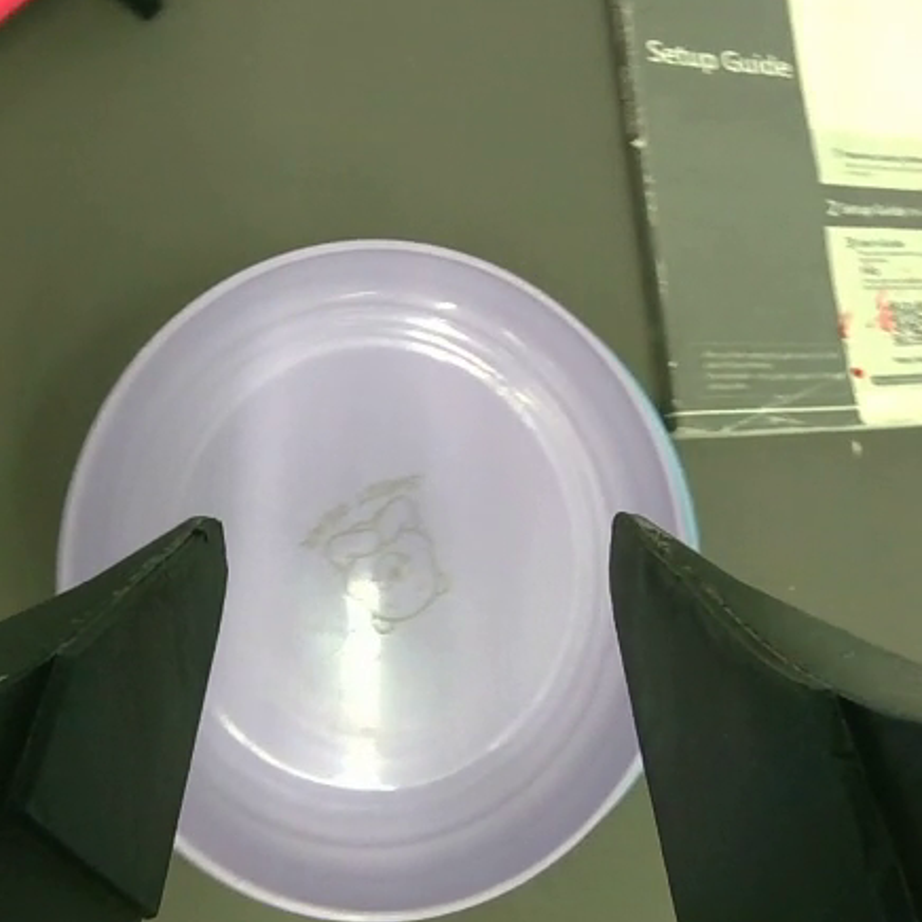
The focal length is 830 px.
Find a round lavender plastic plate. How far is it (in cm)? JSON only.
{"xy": [409, 438], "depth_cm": 28.0}
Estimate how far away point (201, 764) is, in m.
0.242
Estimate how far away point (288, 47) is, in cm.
30.2
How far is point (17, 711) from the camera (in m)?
0.075
